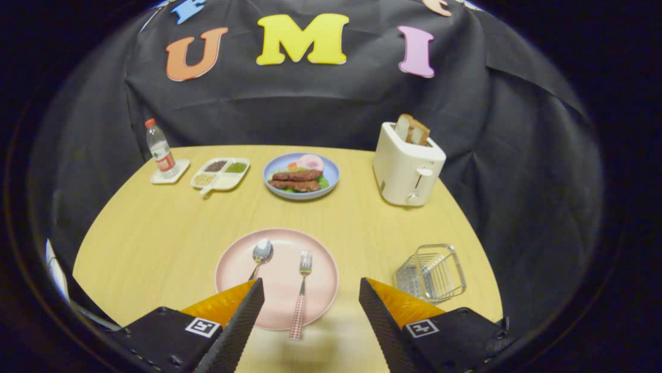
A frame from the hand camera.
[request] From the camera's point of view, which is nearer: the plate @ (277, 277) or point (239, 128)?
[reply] the plate @ (277, 277)
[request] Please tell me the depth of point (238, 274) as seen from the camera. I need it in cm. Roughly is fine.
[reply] approx. 26 centimetres
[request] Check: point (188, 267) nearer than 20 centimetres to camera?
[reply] no
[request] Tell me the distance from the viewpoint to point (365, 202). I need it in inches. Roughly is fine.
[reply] approx. 18 inches
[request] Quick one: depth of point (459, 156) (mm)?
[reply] approx. 833 millimetres
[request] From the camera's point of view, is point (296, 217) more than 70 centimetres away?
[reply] no
